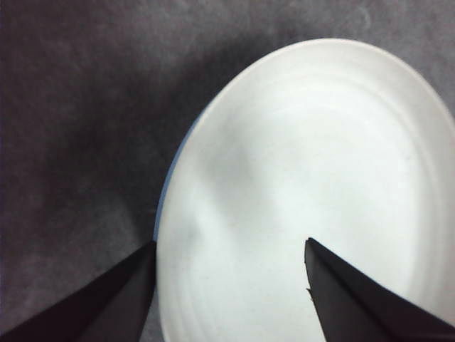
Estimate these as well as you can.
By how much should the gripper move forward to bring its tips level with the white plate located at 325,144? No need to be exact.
Close to 7 cm.
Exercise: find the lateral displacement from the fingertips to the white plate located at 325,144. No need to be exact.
Looks like 5 cm to the right.
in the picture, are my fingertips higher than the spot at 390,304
Yes.
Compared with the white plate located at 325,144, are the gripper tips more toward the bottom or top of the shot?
The gripper tips are nearer the bottom of the shot than the white plate located at 325,144.
